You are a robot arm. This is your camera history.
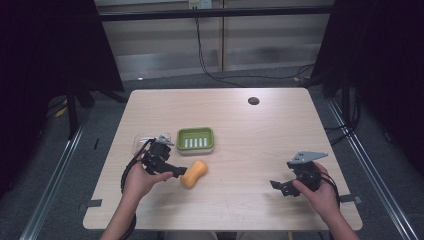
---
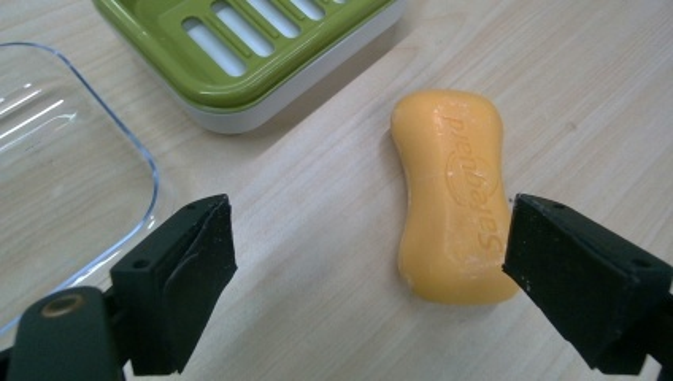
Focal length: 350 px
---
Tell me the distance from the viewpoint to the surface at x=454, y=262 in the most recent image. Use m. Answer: Maybe 0.126 metres.
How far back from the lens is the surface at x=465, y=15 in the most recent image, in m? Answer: 0.199 metres or so.
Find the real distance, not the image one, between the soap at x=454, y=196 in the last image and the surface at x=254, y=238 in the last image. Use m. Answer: I get 0.084 metres.
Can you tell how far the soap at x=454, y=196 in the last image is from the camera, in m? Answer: Depth: 0.132 metres.
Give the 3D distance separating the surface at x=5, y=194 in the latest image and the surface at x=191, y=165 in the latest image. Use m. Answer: I'd say 0.072 metres.
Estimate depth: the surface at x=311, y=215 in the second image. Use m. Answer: Maybe 0.154 metres.
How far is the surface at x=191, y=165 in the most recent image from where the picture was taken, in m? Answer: That's 0.152 metres.
